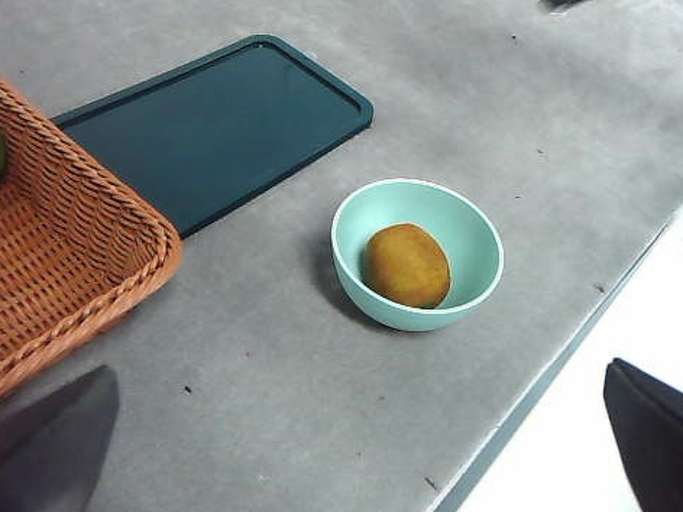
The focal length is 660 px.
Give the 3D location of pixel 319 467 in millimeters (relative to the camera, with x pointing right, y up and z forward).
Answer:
(-13, -125, 397)

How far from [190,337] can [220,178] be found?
0.149 m

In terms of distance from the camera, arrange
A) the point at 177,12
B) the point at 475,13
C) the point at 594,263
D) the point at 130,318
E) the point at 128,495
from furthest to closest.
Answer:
the point at 475,13
the point at 177,12
the point at 594,263
the point at 130,318
the point at 128,495

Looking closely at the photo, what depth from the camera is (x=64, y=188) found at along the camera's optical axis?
0.453m

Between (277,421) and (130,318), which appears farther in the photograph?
(130,318)

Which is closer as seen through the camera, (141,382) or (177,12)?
(141,382)

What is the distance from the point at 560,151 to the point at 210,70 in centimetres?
34.5

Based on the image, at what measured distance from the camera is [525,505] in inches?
15.79

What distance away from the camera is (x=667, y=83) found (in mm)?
730

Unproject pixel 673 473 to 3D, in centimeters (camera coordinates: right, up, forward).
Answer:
(4.9, -3.2, 9.8)

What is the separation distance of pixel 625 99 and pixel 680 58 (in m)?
0.140

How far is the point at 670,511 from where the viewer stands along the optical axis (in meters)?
0.100

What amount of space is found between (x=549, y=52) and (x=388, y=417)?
503 mm

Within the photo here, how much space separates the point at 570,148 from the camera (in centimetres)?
62.7

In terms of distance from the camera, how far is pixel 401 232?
465 millimetres

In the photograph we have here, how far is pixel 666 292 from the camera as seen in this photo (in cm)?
51.9

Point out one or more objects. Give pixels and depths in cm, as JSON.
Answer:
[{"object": "flat dark green rectangular plate", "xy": [216, 129], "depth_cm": 57.1}, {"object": "orange-brown fruit", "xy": [408, 266], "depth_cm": 44.7}, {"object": "mint-green bowl", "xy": [457, 219], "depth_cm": 48.8}, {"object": "desk", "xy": [469, 32], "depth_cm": 74.0}]

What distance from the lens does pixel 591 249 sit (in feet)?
1.782
